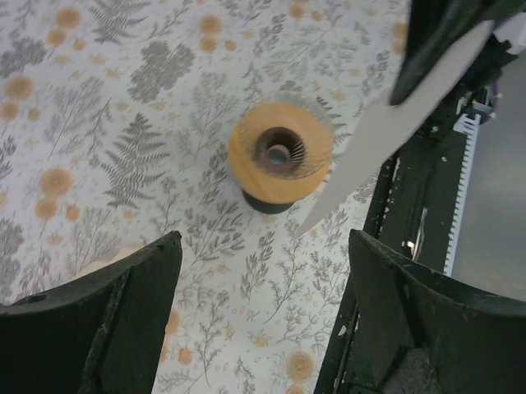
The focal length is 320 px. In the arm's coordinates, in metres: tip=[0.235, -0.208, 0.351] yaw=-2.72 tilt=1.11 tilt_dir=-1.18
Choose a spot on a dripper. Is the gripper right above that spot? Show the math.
Dripper: at (280, 154)
Where the gripper would land: (253, 266)
Offset right in the picture ≈ 0.029 m
Offset up in the picture ≈ 0.123 m
Picture right, in the arm's axes = (cos(yaw), sin(yaw)) = (cos(-2.72), sin(-2.72)) = (-0.912, -0.409)
Picture up, in the arm's axes = (-sin(yaw), cos(yaw)) = (0.409, -0.912)
Move = offset right × picture right + offset up × picture up = 0.029 × (-0.912, -0.409) + 0.123 × (0.409, -0.912) = (0.024, -0.124) m
New position = tip + move = (0.235, -0.208) + (0.024, -0.124) = (0.259, -0.332) m
Length of the move = √(0.024² + (-0.124)²) = 0.126 m
Lined up (within 0.02 m)? 0.126 ≥ 0.02, so no
